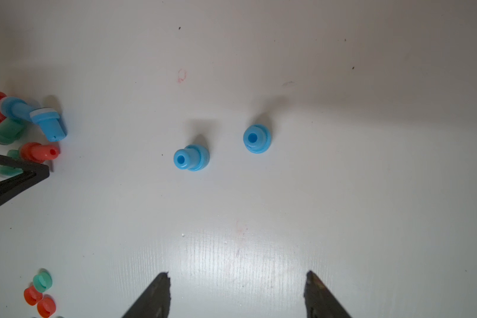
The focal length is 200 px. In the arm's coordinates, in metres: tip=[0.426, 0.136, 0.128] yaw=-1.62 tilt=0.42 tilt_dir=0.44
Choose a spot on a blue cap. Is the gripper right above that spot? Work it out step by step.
Blue cap: at (256, 134)
Spot straight below the gripper: (261, 215)
Error right in the picture ≈ -0.001 m
Error up in the picture ≈ 0.074 m
Picture right, in the arm's axes = (cos(yaw), sin(yaw)) = (cos(-1.62), sin(-1.62)) = (-0.049, -0.999)
Picture up, in the arm's axes = (-sin(yaw), cos(yaw)) = (0.999, -0.049)
Move = error right × picture right + error up × picture up = -0.001 × (-0.049, -0.999) + 0.074 × (0.999, -0.049) = (0.074, -0.003) m
New position = tip + move = (0.426, 0.136) + (0.074, -0.003) = (0.500, 0.133) m
Distance to move = √(0.074² + (-0.003)²) = 0.074 m
Lined up (within 0.02 m)? 0.074 ≥ 0.02, so no
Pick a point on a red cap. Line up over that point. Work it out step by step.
Red cap: at (46, 306)
Spot straight below the gripper: (261, 215)
Error right in the picture ≈ -0.316 m
Error up in the picture ≈ -0.152 m
Picture right, in the arm's axes = (cos(yaw), sin(yaw)) = (cos(-1.62), sin(-1.62)) = (-0.049, -0.999)
Picture up, in the arm's axes = (-sin(yaw), cos(yaw)) = (0.999, -0.049)
Move = error right × picture right + error up × picture up = -0.316 × (-0.049, -0.999) + (-0.152) × (0.999, -0.049) = (-0.136, 0.323) m
New position = tip + move = (0.426, 0.136) + (-0.136, 0.323) = (0.290, 0.459) m
Distance to move = √((-0.136)² + 0.323²) = 0.350 m
Already lined up (within 0.02 m)? 0.350 ≥ 0.02, so no
